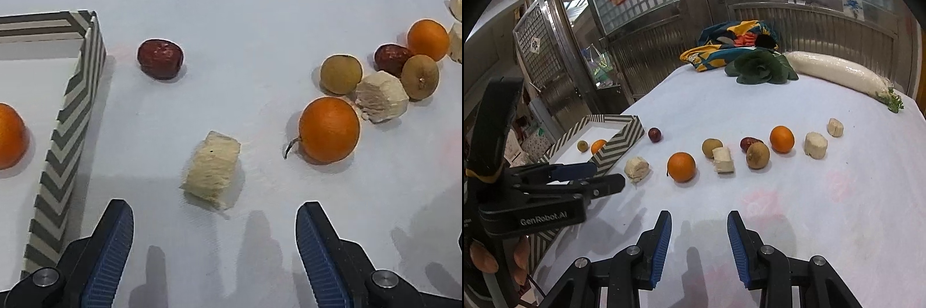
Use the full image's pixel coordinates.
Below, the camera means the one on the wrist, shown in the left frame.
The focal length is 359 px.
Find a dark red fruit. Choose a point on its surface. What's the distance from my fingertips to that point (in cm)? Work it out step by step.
Where the fingertips would meet: pixel (211, 217), depth ≈ 13.1 cm
Dark red fruit: pixel (161, 59), depth ≈ 19.8 cm
Forward = object depth − fingertip depth = 19.8 − 13.1 = 6.7 cm
Right of the fingertips ≈ -2.9 cm
Down from the fingertips ≈ -7.1 cm
Distance = √(forward² + right² + down²) = √(6.7² + (-2.9)² + (-7.1)²) = 10.2 cm
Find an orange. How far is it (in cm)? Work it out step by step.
Position in the image: (329, 130)
Opposite edges: (318, 164), (337, 98)
Apparent size = √((337 − 318)² + (164 − 98)²) = 69 px
Physical size ≈ 3.4 cm
Distance = focal length × physical size ÷ apparent size = 359 × 3.4 ÷ 69 = 17.7 cm
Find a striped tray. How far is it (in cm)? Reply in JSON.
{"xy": [78, 94], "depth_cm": 16.5}
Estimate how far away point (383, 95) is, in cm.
18.0
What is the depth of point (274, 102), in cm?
20.2
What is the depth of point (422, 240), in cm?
15.7
